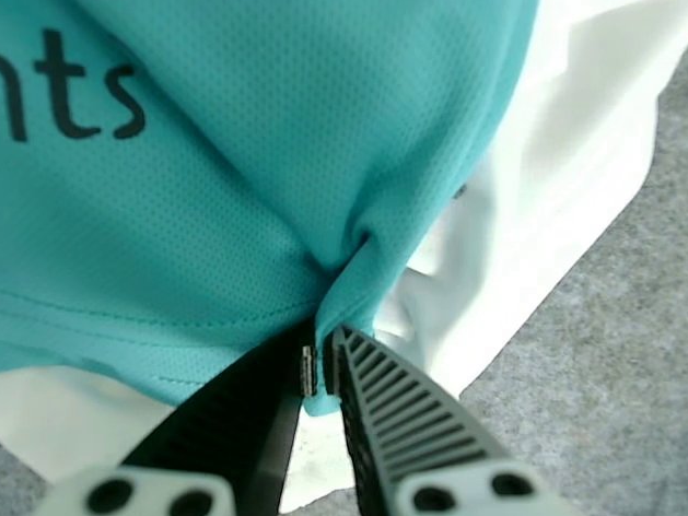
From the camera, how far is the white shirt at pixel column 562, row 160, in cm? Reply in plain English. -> The white shirt at pixel column 562, row 160 sits 11.6 cm from the camera.
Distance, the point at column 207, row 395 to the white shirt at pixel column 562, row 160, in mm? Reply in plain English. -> The white shirt at pixel column 562, row 160 lies at a distance from the point at column 207, row 395 of about 94 mm.
